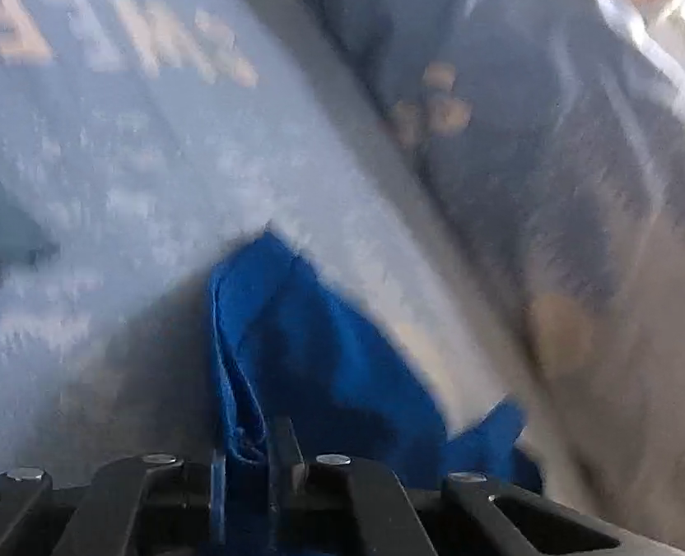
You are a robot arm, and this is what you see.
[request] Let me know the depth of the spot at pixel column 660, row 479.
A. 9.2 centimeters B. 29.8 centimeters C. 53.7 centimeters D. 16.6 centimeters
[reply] C
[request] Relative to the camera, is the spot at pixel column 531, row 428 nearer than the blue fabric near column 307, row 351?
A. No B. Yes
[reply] A
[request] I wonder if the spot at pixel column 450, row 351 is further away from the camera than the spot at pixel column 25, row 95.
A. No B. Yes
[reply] B
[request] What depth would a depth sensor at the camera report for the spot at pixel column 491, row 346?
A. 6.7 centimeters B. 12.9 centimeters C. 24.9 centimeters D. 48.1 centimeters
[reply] D
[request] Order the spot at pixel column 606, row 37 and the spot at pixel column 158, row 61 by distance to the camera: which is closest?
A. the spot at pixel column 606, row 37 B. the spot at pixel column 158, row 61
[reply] B
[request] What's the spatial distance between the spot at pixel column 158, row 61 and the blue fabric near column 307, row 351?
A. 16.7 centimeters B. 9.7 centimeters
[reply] A
